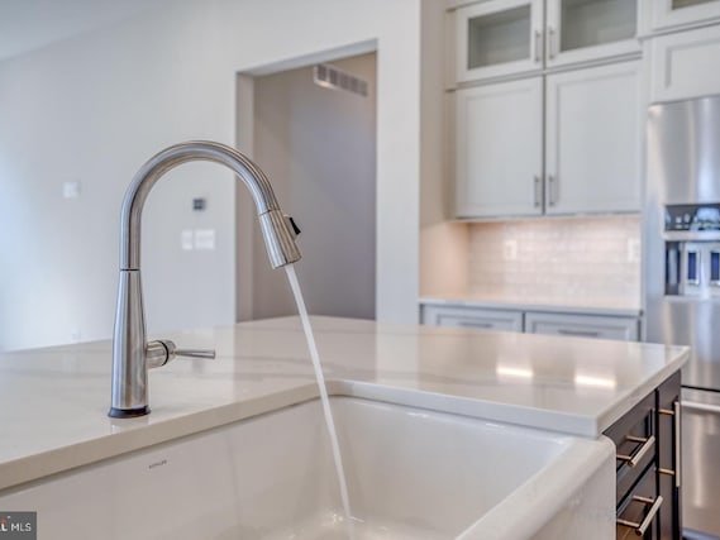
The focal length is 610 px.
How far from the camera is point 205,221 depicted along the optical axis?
4170mm

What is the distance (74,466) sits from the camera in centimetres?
72

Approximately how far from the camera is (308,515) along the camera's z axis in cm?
105

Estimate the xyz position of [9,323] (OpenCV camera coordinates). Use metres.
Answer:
(-3.37, 0.51, 5.80)

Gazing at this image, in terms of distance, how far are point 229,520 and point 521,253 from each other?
9.66ft

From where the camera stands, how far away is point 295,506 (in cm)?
103

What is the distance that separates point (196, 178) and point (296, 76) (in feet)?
3.64

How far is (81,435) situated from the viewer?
757mm

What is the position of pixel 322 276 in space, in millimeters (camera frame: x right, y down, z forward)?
(-298, 50, 4759)

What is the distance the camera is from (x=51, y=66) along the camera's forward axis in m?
5.36

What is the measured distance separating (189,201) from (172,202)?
0.18 meters

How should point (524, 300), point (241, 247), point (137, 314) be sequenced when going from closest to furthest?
point (137, 314) → point (524, 300) → point (241, 247)

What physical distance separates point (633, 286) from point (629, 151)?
73 centimetres

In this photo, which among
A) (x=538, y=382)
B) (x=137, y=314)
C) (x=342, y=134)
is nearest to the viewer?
(x=137, y=314)

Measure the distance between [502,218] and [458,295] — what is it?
1.69 feet

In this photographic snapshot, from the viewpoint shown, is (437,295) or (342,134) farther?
(342,134)

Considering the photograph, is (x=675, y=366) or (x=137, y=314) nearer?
(x=137, y=314)

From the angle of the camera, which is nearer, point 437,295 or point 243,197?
point 437,295

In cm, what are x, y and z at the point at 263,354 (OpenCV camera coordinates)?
(-21, 19, 135)

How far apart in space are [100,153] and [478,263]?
320cm

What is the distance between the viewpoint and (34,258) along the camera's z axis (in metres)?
5.54

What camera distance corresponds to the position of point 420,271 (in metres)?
3.33

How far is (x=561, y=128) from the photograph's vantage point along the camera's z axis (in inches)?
123
